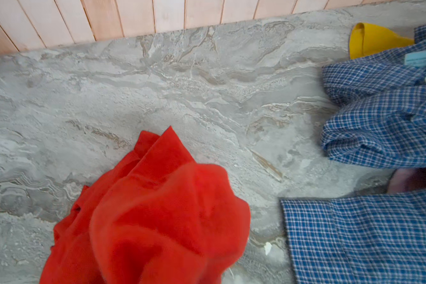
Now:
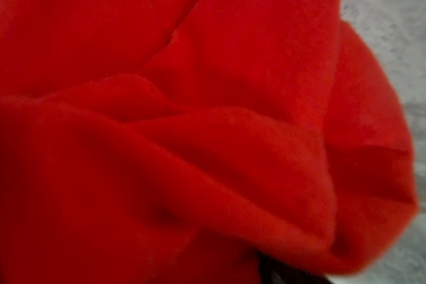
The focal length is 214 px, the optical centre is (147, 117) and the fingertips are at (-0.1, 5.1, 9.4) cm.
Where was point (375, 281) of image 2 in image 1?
[253, 280]
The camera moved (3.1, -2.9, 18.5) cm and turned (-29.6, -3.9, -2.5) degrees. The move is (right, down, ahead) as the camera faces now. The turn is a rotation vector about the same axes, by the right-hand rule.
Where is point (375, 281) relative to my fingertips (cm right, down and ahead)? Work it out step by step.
Same point in image 1: (253, 280)
Lens distortion: small
Without the rotation = (253, 280) rotated by (29.6, 3.9, 2.5) degrees = (244, 152)
Disparity in x = 244 - 375 = -131 px
Pixels from centre = 244 - 147 = 97 px
Depth = (focal length × move right - pixels from centre × move ahead) / disparity = (214 × 3.1 - 97 × 18.5) / (-131) = (663.4 - 1794.5) / (-131) = -1131.1 / (-131) = 8.6 cm
Right of the camera ≈ 9.2 cm
Down from the camera ≈ 6.2 cm
From the fingertips = (right, down, depth) - fingertips = (9.2, 6.2, 8.6) - (-0.1, 5.1, 9.4) = (9.3, 1.1, -0.8) cm
Between the fingers? no
